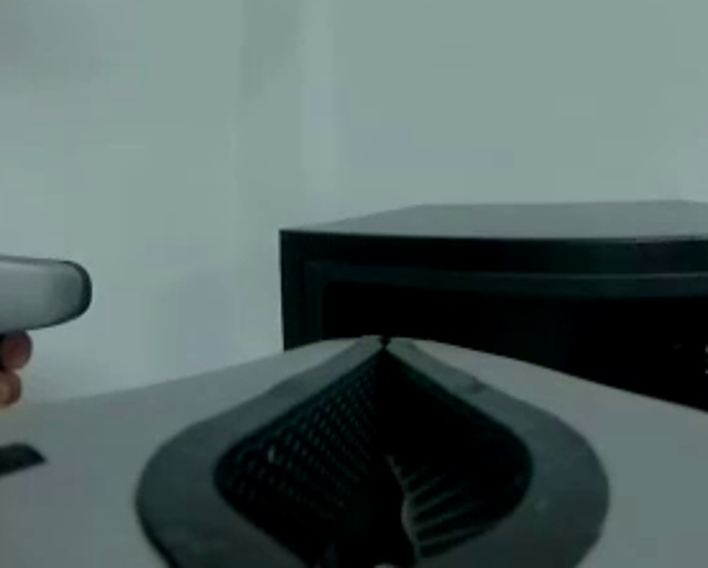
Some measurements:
How far off is pixel (425, 142) from whoever took this picture?
(A) 37.2 inches
(B) 21.7 inches
(C) 63.7 inches
(D) 12.7 inches
Answer: B
How far off is pixel (325, 62) from whoever took this picture?
(A) 33.1 inches
(B) 10.4 inches
(C) 22.5 inches
(D) 15.3 inches
Answer: C
How far off is pixel (226, 252) from whoever took this picture?
(A) 13.5 inches
(B) 53.0 inches
(C) 26.8 inches
Answer: C
How far off is pixel (410, 42) from whoever took this picture?
(A) 86.2 inches
(B) 20.2 inches
(C) 41.7 inches
(D) 9.8 inches
Answer: B
How far off is pixel (226, 285) from whoever took this picture?
(A) 27.1 inches
(B) 56.7 inches
Answer: A
How far off is pixel (425, 3) from whoever took this picture?
(A) 5.6 inches
(B) 10.3 inches
(C) 19.0 inches
(D) 3.0 inches
Answer: C
What's the z-distance of pixel (476, 70) from the camera?
(A) 19.1 inches
(B) 12.2 inches
(C) 7.8 inches
Answer: A
Pixel (476, 70) is how far from pixel (325, 62)?
(A) 20.9 inches
(B) 4.9 inches
(C) 10.1 inches
Answer: C
